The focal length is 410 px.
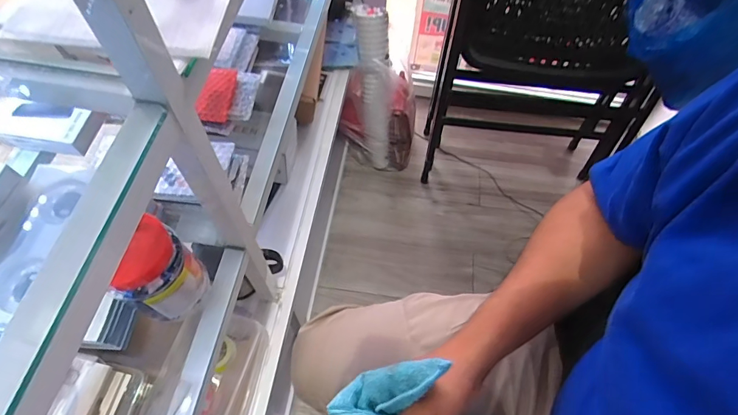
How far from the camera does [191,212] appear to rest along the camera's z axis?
504mm

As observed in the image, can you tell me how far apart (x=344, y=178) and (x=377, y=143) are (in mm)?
155

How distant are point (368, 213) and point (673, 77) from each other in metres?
0.727

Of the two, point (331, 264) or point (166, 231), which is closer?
point (166, 231)

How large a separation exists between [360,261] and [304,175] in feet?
1.055

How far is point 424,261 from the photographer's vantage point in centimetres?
108.0

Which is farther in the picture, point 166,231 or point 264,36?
point 264,36

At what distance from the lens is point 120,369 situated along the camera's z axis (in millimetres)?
421

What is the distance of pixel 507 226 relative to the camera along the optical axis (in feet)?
3.667

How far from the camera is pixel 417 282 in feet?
3.487

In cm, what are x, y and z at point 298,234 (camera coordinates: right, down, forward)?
(-13.8, 5.3, 79.9)

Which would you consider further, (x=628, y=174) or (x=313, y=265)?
(x=313, y=265)

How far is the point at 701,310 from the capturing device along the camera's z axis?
216 millimetres

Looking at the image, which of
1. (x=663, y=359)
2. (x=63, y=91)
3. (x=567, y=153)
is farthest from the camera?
(x=567, y=153)

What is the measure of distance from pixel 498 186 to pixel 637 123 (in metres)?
0.368

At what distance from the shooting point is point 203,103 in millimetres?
543

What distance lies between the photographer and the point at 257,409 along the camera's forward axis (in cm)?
65.7

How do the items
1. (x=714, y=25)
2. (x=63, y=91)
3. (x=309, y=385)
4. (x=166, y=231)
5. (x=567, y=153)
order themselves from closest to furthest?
(x=63, y=91) < (x=166, y=231) < (x=309, y=385) < (x=714, y=25) < (x=567, y=153)

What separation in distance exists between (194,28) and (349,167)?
0.918 meters

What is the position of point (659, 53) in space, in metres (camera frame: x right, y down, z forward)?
(0.448, -0.237, 0.625)

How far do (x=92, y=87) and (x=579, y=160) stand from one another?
4.140ft

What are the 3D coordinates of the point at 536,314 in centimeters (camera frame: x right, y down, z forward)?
(16.2, 10.3, 39.2)

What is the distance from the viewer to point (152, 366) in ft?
1.984
